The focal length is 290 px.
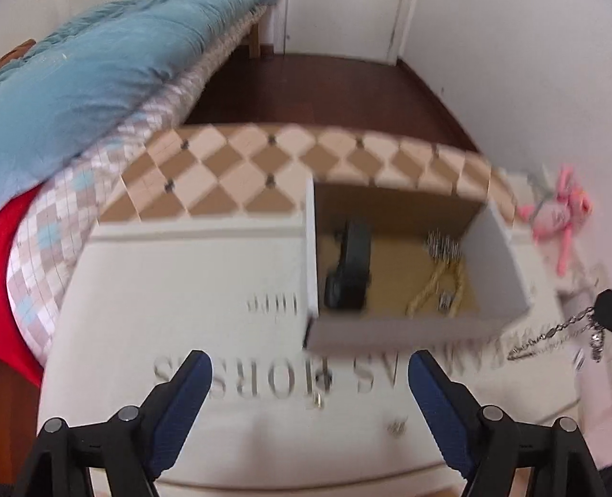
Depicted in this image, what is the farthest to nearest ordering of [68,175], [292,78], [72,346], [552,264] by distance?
[292,78]
[552,264]
[68,175]
[72,346]

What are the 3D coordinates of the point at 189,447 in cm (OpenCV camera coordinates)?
(-8.7, 14.4, 16.6)

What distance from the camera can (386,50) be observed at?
6.006 ft

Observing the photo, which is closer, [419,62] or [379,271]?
[379,271]

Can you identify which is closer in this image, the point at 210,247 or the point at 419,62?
the point at 210,247

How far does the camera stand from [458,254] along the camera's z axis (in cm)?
28.2

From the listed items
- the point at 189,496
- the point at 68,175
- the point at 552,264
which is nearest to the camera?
the point at 189,496

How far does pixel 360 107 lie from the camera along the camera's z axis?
1.39 meters

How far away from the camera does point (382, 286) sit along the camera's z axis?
259 millimetres

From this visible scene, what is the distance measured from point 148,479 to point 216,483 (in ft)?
0.53

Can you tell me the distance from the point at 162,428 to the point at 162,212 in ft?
0.90

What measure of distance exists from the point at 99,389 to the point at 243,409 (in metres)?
0.13

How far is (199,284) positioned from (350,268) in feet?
0.43

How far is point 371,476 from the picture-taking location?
6.45 inches

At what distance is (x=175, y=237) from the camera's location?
0.28 meters

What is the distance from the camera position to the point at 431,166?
38.0cm

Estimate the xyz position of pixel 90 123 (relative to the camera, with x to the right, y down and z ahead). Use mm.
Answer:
(-294, -180, 294)

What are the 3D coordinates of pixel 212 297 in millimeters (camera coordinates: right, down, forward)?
(-81, 41, 242)

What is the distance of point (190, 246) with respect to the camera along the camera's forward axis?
27.0cm

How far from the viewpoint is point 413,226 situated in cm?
27.9

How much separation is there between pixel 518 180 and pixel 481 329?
854mm

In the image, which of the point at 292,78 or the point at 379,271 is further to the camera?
the point at 292,78

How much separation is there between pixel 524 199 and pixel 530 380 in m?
0.77
